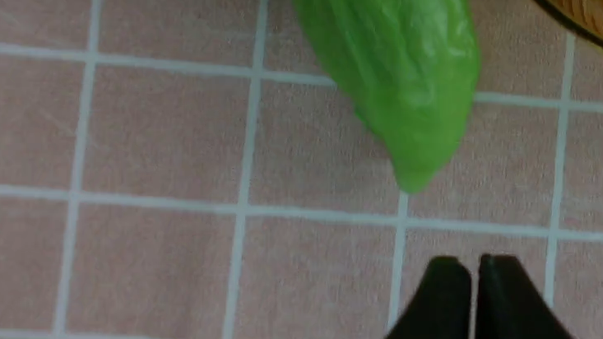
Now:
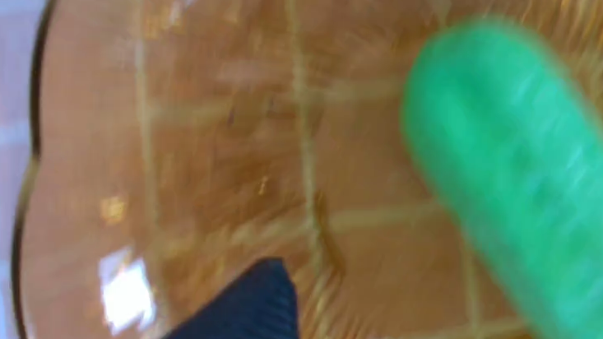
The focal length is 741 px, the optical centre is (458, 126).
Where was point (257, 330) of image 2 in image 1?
on the gripper
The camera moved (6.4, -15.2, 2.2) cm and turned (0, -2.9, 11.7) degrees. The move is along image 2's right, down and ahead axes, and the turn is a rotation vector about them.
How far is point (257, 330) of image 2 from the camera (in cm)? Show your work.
Same point in image 1: it moves with the camera, so can't triangulate
Depth by eye: about 9.6 cm
